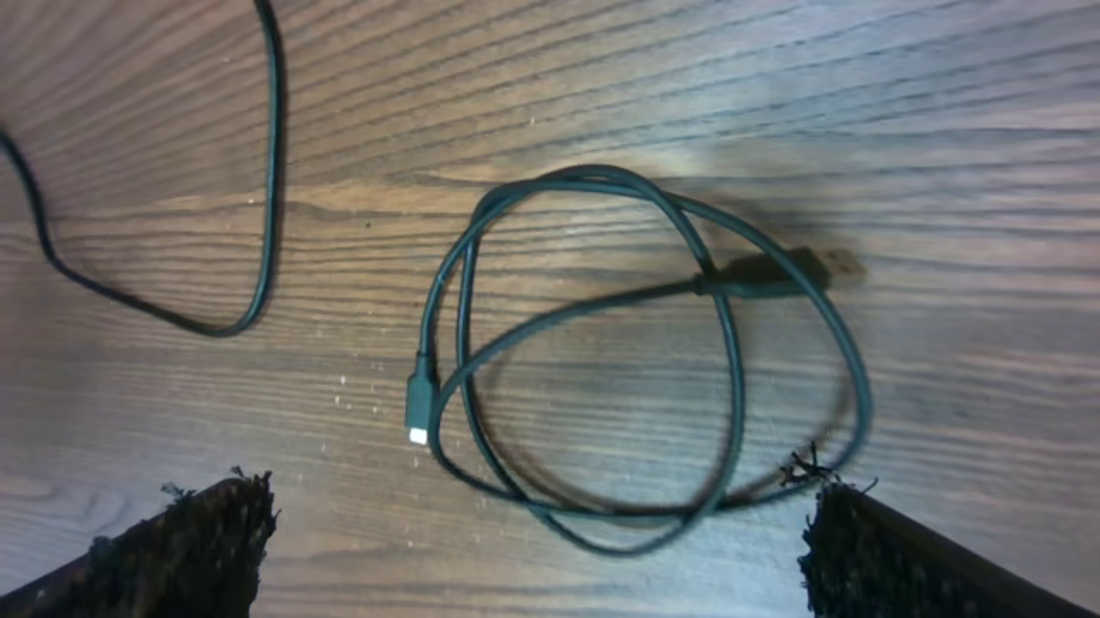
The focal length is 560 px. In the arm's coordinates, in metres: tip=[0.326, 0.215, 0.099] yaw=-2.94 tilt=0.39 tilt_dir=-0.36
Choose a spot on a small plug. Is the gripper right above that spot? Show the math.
Small plug: pixel (421, 392)
Going straight down, the gripper lands at: (647, 343)
Error right in the picture ≈ -0.090 m
Error up in the picture ≈ -0.030 m
Picture right, in the arm's axes = (cos(yaw), sin(yaw)) = (cos(-2.94), sin(-2.94)) = (-0.980, -0.200)
Picture up, in the arm's axes = (-sin(yaw), cos(yaw)) = (0.200, -0.980)
Move = error right × picture right + error up × picture up = -0.090 × (-0.980, -0.200) + (-0.030) × (0.200, -0.980) = (0.082, 0.047) m
Goal = tip + move = (0.326, 0.215) + (0.082, 0.047) = (0.408, 0.262) m
Distance to move = √(0.082² + 0.047²) = 0.095 m
Lined up (within 0.02 m)? 0.095 ≥ 0.02, so no
